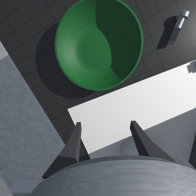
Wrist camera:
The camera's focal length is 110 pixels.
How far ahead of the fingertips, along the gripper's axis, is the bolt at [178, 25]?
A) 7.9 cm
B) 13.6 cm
B) 13.6 cm

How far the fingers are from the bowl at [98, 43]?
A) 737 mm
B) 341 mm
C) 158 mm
C) 158 mm

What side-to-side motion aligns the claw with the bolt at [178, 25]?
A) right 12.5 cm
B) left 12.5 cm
A) right 12.5 cm

